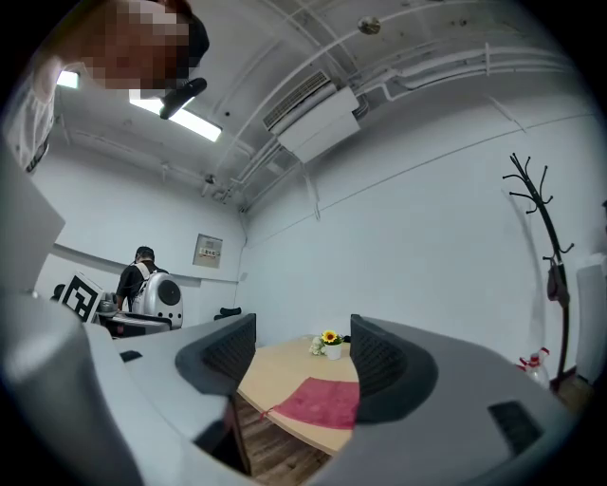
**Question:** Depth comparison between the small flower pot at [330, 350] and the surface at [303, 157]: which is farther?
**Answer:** surface at [303, 157]

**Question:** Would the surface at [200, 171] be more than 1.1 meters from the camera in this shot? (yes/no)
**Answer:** Yes.

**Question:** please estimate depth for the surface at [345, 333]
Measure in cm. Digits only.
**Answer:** 114.4

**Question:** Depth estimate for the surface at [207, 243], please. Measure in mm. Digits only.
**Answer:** 2258

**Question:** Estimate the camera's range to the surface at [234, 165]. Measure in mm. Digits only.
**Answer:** 2135

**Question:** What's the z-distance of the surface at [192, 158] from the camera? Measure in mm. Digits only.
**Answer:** 1770

